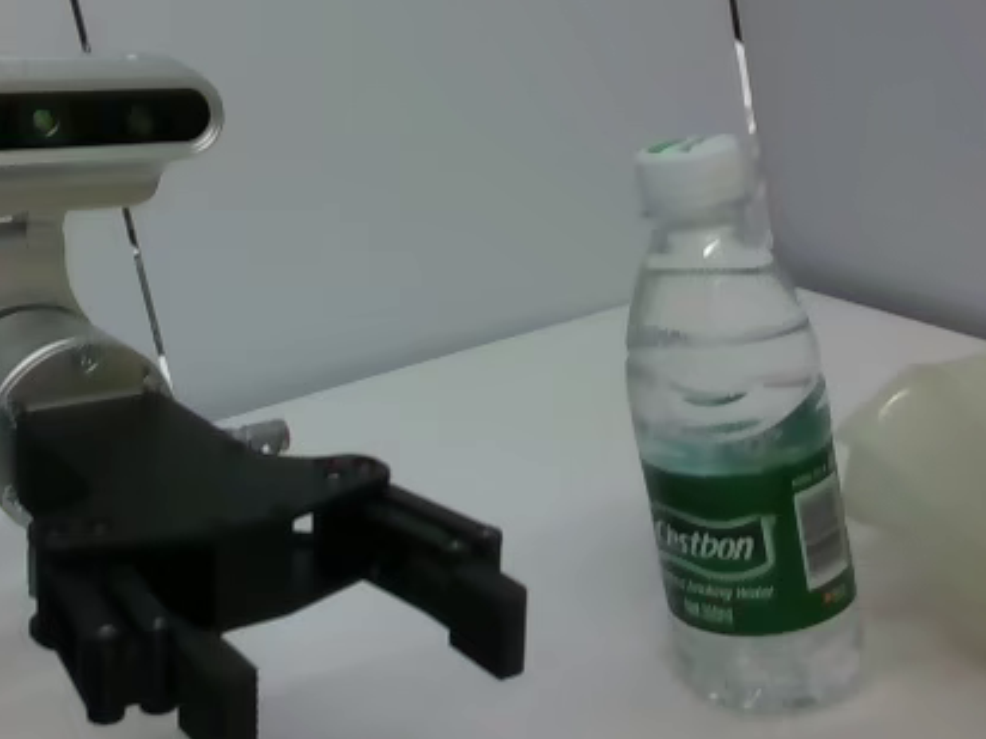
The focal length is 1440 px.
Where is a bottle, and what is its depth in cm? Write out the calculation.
Pixel: (723, 379)
Edge pixels: (684, 139), (780, 712)
Apparent span = √((780 - 684)² + (712 - 139)²) = 581 px
True span ≈ 18.1 cm
Depth = focal length × true span / apparent span = 1440 × 18.1 / 581 = 44.9 cm
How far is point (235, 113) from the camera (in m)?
0.867
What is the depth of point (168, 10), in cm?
84.8
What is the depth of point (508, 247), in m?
0.924
